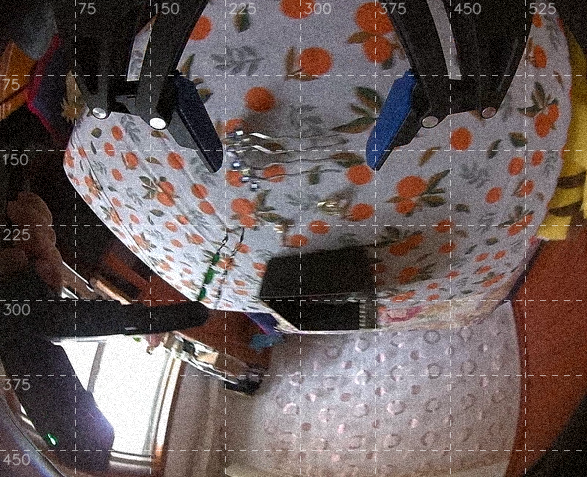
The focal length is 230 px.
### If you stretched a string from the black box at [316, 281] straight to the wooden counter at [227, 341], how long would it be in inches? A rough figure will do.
69

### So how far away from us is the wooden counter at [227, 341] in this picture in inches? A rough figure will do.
65

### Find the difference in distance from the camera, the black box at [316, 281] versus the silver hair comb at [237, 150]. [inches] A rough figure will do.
2

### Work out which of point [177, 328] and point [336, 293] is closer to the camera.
point [177, 328]

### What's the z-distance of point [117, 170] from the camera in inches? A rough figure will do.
9

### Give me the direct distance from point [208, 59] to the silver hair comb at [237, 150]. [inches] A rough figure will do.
3

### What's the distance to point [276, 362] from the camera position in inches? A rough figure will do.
79

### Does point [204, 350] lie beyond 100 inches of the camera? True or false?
False.

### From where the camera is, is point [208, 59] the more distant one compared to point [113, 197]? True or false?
False.

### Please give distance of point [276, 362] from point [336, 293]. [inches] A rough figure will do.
88

